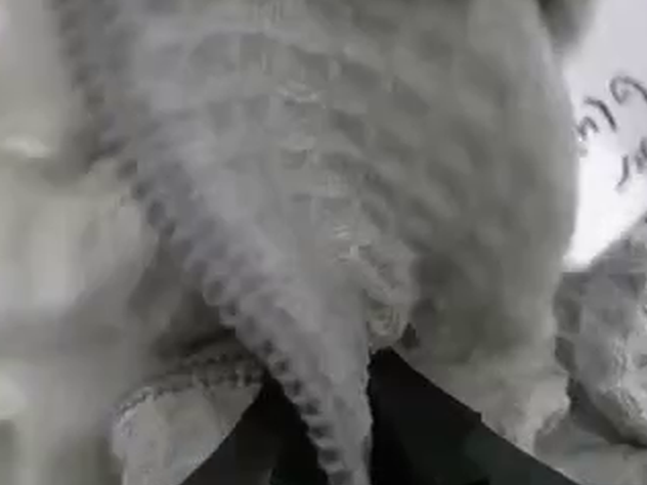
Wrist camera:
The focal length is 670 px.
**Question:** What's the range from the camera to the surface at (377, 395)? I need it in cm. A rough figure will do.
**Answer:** 8

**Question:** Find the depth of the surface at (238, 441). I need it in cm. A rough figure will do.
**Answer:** 7

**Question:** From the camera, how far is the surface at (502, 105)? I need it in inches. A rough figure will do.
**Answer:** 4

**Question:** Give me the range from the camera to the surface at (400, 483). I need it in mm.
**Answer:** 70

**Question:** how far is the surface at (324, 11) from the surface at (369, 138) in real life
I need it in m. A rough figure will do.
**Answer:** 0.02

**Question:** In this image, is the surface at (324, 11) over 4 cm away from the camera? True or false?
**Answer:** true

